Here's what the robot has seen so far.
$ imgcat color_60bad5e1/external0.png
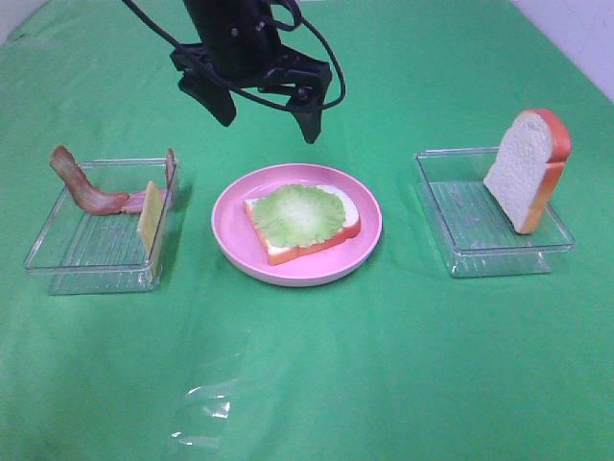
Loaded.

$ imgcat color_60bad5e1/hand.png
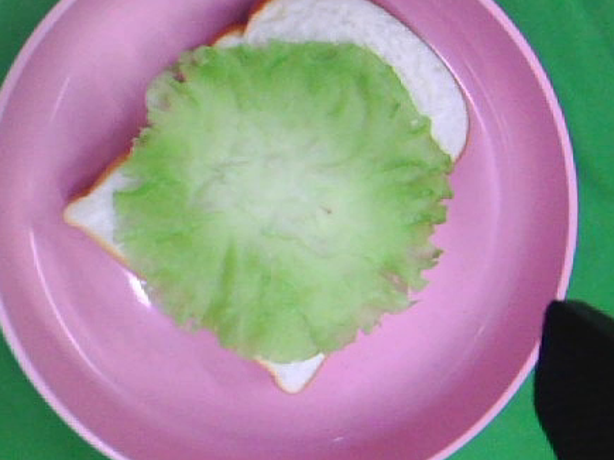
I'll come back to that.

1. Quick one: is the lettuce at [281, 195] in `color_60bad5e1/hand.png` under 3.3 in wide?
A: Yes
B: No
B
